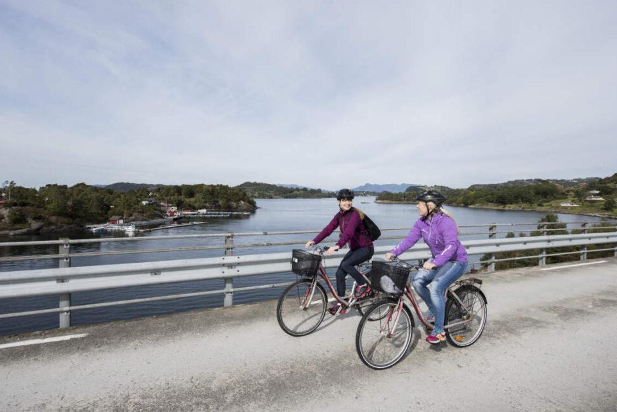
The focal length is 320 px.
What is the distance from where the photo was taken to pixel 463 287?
4.09m

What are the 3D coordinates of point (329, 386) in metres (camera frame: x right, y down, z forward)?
(0.21, 1.76, 3.14)

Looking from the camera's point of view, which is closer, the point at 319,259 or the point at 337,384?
the point at 337,384

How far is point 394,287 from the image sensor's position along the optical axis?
3477mm

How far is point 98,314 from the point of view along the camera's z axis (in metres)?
24.0

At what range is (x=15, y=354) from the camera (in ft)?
11.8

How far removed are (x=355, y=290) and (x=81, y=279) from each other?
3813 millimetres

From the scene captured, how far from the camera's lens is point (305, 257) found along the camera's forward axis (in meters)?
4.21

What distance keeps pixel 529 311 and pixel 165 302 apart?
27.2 metres

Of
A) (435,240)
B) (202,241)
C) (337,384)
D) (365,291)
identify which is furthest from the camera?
(202,241)

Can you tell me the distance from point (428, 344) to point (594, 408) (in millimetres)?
1623

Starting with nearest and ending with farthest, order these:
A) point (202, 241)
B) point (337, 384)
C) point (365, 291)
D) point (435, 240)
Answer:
point (337, 384) → point (435, 240) → point (365, 291) → point (202, 241)

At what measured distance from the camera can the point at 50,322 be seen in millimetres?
23183

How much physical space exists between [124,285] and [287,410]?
311 cm

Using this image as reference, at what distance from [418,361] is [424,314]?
1.59 meters

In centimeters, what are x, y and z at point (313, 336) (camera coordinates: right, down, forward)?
(7, 176, 434)

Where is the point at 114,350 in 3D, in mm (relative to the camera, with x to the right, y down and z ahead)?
(-2264, 1686, 3780)

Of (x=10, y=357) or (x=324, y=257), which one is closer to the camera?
(x=10, y=357)

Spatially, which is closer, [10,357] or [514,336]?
[10,357]

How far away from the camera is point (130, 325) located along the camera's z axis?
454 cm

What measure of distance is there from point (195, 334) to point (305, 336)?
1455 millimetres

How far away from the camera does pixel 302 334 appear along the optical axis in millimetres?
4326

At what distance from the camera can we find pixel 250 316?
4.96 metres
